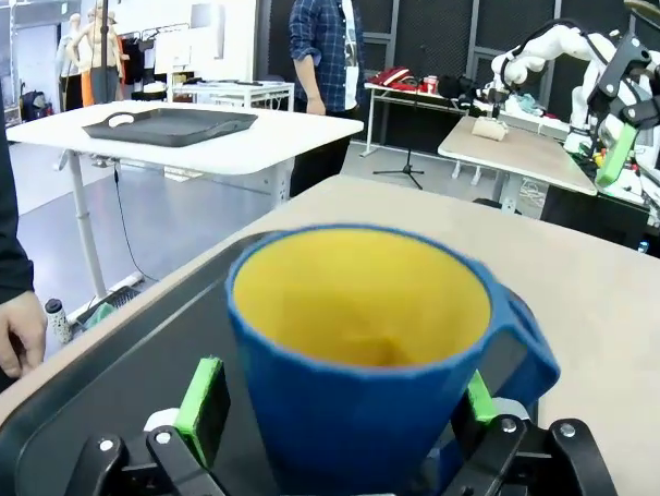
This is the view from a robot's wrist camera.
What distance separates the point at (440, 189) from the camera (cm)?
332.3 cm

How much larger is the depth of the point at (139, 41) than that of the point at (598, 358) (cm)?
437.3 cm

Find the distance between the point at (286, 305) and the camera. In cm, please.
13.7 cm

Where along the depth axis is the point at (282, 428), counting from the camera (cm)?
10.5 cm

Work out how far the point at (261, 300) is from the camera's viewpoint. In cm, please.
12.8 cm

